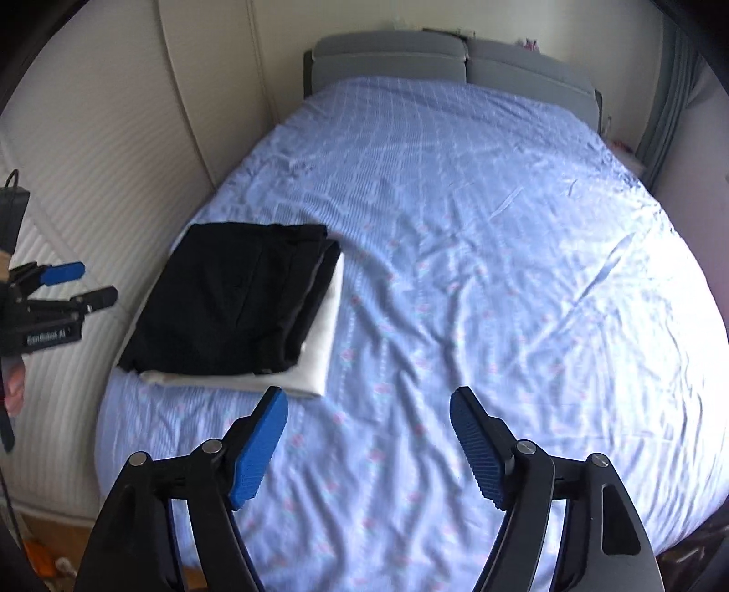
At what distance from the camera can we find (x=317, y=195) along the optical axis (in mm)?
574

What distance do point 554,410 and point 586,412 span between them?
62 millimetres

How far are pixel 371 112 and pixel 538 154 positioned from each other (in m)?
0.634

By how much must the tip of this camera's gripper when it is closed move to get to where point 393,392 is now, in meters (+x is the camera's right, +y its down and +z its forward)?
(0.033, 0.061, 0.208)

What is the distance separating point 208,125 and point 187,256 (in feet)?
4.192

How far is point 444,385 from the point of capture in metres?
0.330

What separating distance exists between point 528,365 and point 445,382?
0.403 feet

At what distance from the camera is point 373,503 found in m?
0.275

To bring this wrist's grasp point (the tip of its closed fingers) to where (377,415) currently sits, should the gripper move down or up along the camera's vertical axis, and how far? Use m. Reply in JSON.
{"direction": "down", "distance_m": 0.089}

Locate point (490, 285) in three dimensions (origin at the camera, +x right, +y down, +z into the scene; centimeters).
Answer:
(19.4, -4.4, 40.9)

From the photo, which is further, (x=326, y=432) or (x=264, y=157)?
(x=264, y=157)

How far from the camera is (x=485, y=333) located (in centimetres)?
36.2

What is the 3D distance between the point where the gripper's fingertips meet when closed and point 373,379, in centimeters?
23.0

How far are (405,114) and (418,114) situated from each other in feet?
0.172

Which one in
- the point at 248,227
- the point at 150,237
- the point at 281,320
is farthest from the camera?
the point at 150,237

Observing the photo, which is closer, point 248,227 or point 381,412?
point 381,412

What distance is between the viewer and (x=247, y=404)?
0.347 meters

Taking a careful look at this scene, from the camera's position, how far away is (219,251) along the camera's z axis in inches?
15.67

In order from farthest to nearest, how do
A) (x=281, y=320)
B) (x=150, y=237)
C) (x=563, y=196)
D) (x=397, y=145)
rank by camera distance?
(x=150, y=237), (x=397, y=145), (x=563, y=196), (x=281, y=320)

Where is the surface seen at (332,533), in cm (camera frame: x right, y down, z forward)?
(-4.0, 25.8, 25.5)

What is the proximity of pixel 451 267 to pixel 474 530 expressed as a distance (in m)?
0.385

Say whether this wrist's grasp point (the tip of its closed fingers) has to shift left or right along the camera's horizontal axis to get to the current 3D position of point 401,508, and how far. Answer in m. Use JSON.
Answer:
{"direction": "right", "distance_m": 0.039}

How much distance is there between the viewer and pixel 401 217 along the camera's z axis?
0.510 m

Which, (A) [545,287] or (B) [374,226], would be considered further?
(B) [374,226]

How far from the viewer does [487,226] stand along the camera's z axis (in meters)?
0.488

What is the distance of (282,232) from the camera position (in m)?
0.398

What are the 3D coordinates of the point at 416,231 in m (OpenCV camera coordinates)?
(0.090, -0.149, 0.489)
